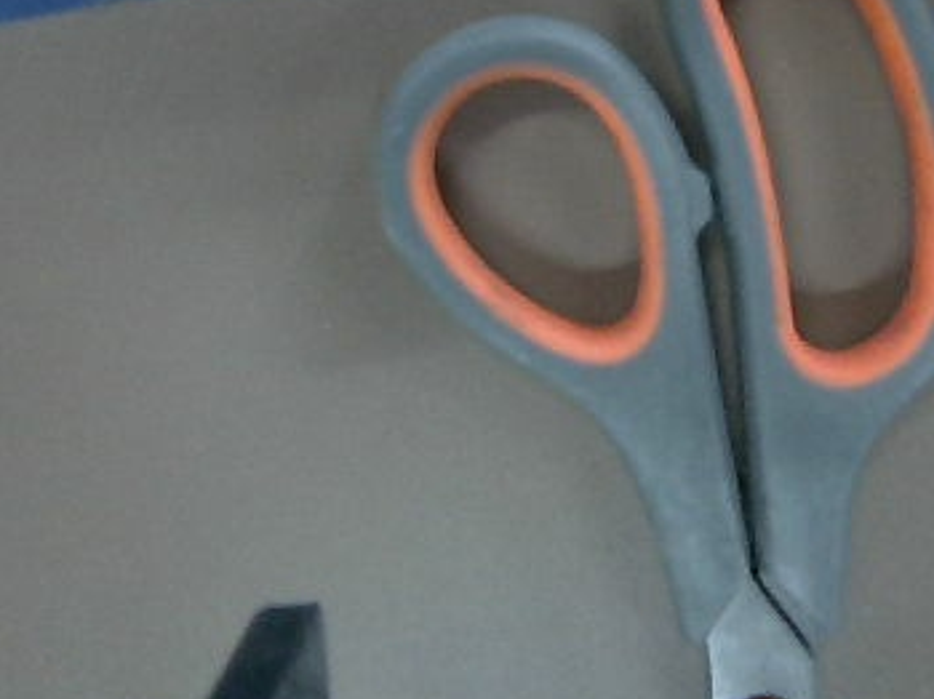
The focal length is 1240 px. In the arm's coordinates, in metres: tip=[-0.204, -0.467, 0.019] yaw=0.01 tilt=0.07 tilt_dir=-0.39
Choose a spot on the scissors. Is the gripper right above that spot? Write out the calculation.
Scissors: at (735, 262)
Going straight down, the gripper lands at: (679, 578)
Offset right in the picture: about 0.007 m
Offset up in the picture: about 0.046 m
Picture right, in the arm's axes = (cos(yaw), sin(yaw)) = (cos(0.01), sin(0.01)) = (1.000, 0.010)
Picture up, in the arm's axes = (-sin(yaw), cos(yaw)) = (-0.010, 1.000)
Move = offset right * picture right + offset up * picture up = 0.007 * (1.000, 0.010) + 0.046 * (-0.010, 1.000) = (0.007, 0.046) m
Goal = tip + move = (-0.204, -0.467) + (0.007, 0.046) = (-0.197, -0.421) m
Distance to move = sqrt(0.007^2 + 0.046^2) = 0.047 m
Lined up (within 0.02 m)? 0.047 >= 0.02, so no
